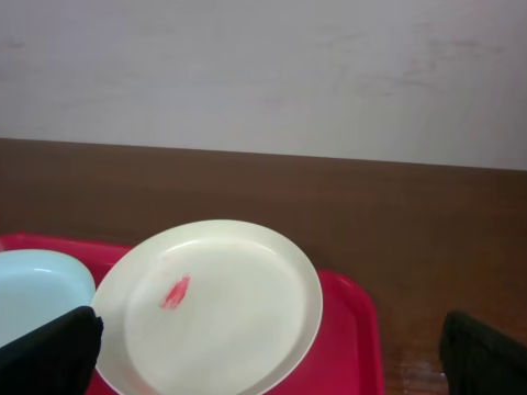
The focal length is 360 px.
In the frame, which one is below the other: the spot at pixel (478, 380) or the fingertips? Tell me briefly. In the frame, the spot at pixel (478, 380) is below the fingertips.
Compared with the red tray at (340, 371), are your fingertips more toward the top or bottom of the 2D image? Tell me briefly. The fingertips are closer to the top edge than the red tray at (340, 371).
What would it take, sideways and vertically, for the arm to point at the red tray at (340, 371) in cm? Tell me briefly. Slide 5.5 centimetres to the right and 16.4 centimetres down.
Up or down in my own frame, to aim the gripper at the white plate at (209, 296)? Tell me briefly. It's down in the gripper's frame.
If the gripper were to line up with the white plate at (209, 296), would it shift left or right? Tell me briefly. Easy: left.
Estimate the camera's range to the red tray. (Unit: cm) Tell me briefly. I'd estimate 27.2 centimetres.
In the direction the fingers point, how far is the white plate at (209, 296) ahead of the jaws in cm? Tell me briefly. About 17.5 centimetres.
